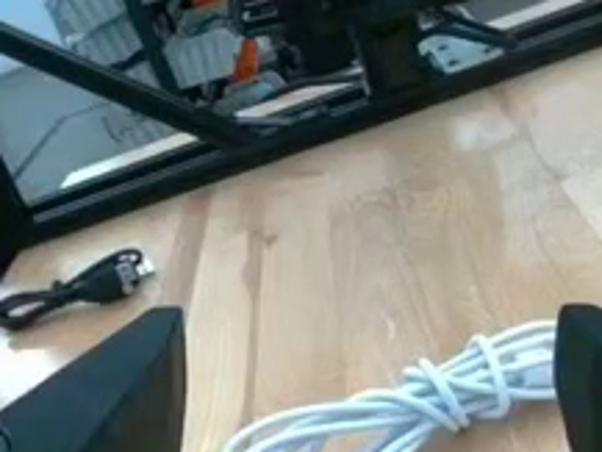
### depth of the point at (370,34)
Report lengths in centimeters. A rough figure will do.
Around 71 cm

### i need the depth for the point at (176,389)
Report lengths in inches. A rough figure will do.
Around 4 in

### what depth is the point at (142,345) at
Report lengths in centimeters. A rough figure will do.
Around 9 cm

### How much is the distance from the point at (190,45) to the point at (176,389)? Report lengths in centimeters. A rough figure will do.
Around 277 cm

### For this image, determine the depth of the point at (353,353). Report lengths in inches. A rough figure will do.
Around 18 in

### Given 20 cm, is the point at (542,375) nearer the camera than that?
No

